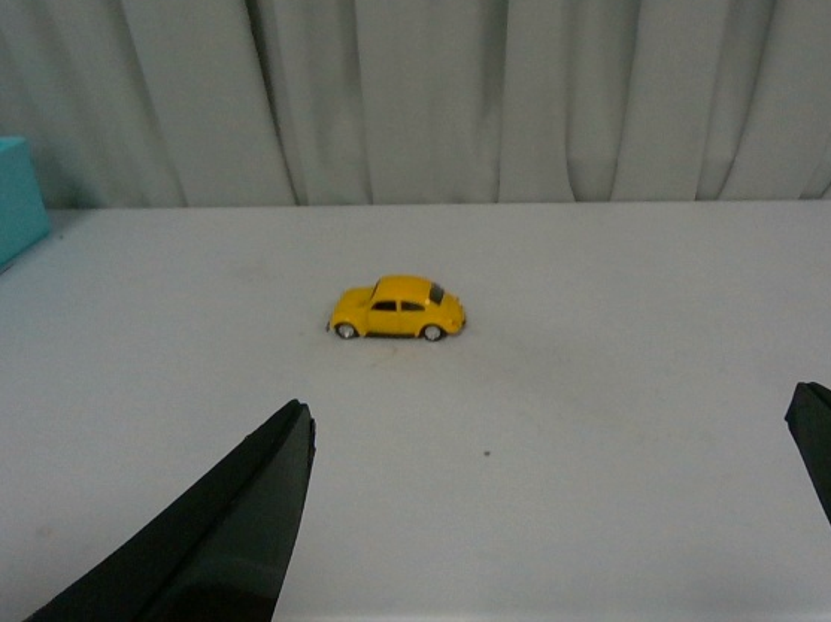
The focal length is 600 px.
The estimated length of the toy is 10.6 cm.
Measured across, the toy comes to 5.0 cm.
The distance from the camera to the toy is 47.9 cm.
